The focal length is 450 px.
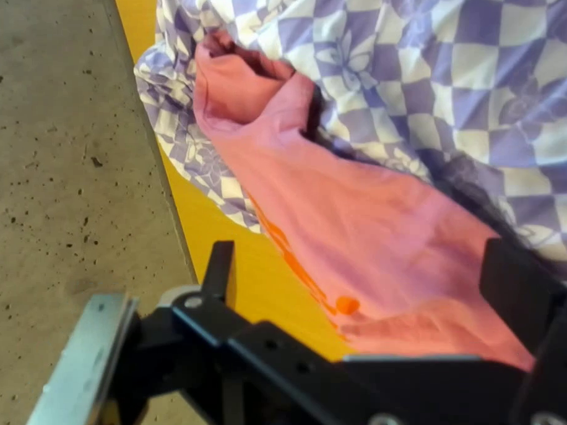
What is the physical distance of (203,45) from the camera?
242 mm

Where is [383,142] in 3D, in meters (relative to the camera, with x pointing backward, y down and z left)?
(-0.177, -0.027, -0.039)

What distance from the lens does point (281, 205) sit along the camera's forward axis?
229 mm

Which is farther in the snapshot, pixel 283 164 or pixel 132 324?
pixel 283 164

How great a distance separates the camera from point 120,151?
0.389m

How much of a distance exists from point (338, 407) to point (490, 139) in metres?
0.122

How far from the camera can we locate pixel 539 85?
0.497 ft

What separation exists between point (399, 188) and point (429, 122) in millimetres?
28

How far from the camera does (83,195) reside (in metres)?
0.372

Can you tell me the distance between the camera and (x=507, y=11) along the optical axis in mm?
153

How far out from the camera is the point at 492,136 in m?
0.161

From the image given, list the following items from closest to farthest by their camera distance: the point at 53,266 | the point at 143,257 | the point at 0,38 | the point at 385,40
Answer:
the point at 385,40 → the point at 0,38 → the point at 53,266 → the point at 143,257

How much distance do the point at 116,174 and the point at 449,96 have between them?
304mm

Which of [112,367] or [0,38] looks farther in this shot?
[0,38]

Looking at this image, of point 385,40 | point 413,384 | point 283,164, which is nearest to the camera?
point 413,384

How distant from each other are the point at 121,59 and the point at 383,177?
0.277 meters

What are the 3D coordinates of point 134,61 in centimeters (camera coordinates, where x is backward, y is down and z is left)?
(-37.0, -12.4, 12.2)

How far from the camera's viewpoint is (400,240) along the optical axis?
188 millimetres

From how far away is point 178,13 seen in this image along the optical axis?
0.832ft

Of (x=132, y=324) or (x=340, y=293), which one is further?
(x=340, y=293)

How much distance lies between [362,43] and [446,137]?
0.051 meters

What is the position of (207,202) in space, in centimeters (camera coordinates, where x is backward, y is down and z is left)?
(-40.6, -0.9, 6.8)

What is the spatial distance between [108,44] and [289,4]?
0.734 ft
